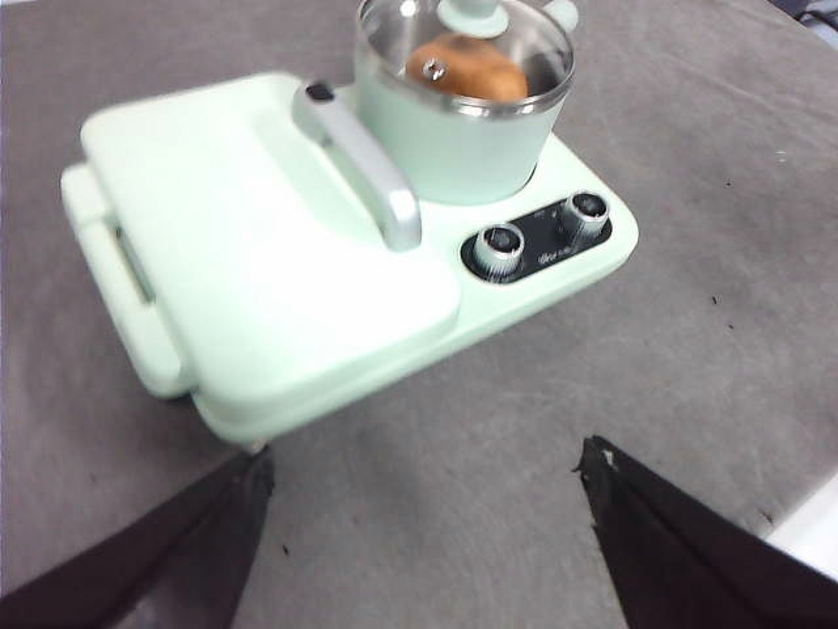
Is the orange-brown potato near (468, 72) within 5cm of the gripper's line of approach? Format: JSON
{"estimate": false}

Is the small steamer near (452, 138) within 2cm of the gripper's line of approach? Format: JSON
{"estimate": false}

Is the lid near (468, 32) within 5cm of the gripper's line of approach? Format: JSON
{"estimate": false}

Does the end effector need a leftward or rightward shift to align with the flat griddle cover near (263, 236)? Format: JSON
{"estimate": "left"}

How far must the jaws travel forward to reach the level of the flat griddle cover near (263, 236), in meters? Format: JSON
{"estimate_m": 0.254}

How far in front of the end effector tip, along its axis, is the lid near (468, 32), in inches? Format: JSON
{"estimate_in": 14.0}

